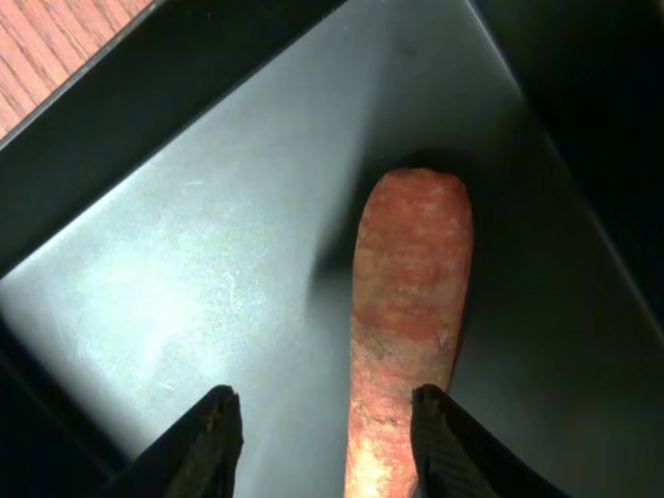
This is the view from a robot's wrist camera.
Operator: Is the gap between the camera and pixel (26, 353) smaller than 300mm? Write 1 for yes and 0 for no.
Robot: 1
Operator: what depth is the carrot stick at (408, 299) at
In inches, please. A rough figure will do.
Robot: 4in.
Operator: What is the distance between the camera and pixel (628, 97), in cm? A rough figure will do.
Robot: 8cm.
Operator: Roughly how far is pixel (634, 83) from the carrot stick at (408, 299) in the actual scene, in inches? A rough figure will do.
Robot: 2in.
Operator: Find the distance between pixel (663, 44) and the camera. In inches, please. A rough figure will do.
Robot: 3in.
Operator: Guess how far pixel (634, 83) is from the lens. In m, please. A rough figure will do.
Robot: 0.08m.
